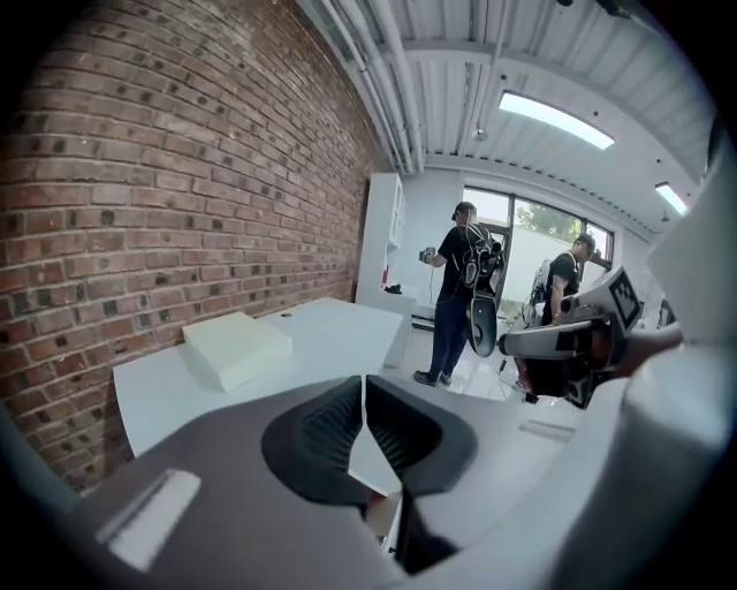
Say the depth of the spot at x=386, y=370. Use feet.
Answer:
5.5 ft
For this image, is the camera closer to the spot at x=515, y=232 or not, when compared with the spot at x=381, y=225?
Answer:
no
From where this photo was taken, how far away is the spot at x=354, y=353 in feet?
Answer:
2.0 ft
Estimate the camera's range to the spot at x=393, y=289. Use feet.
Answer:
5.8 ft
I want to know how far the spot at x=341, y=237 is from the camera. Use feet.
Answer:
4.5 ft
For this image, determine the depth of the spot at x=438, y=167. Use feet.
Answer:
7.8 ft
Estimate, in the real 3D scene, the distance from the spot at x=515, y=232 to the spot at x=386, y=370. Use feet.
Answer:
10.5 ft
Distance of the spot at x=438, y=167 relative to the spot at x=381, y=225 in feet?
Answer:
6.4 ft
